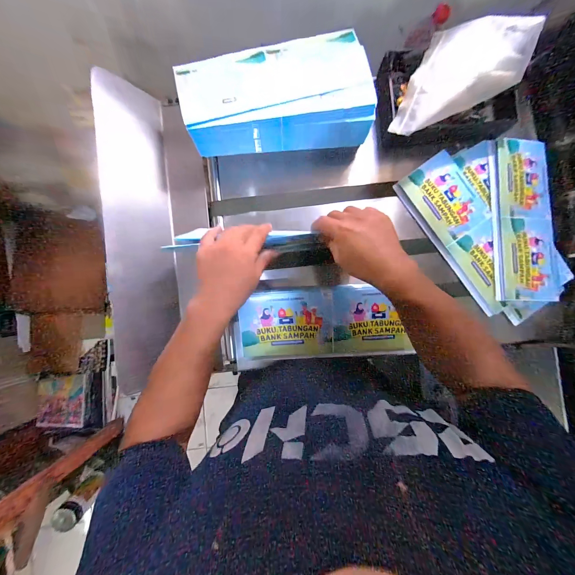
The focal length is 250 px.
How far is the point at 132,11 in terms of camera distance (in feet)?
1.69

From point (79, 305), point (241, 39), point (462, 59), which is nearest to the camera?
point (462, 59)

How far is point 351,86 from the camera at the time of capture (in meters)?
0.40

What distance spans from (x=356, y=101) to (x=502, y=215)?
1.111ft

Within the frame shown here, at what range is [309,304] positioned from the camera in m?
0.41

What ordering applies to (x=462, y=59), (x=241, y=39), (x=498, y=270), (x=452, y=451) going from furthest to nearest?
(x=241, y=39)
(x=498, y=270)
(x=462, y=59)
(x=452, y=451)

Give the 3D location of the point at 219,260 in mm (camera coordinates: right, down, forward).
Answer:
(-89, -35, 327)

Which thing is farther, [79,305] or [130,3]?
[79,305]

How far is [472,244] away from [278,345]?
1.332 ft

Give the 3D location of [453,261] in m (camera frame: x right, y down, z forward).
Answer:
(0.313, -0.049, 0.474)

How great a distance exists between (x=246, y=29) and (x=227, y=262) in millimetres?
665

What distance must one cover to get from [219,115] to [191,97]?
0.170 ft

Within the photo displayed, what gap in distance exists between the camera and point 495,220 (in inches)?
18.29

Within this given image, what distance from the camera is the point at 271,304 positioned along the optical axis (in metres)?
0.41

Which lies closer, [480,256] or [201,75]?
[201,75]

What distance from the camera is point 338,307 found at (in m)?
0.41

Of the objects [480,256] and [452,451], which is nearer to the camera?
[452,451]

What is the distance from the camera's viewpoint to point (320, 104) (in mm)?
404

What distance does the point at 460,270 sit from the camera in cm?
47.2

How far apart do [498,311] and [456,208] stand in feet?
0.68

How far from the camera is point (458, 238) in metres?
0.47

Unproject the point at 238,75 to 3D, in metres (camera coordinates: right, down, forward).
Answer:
(-0.080, -0.348, 0.412)

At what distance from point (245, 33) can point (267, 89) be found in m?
0.37
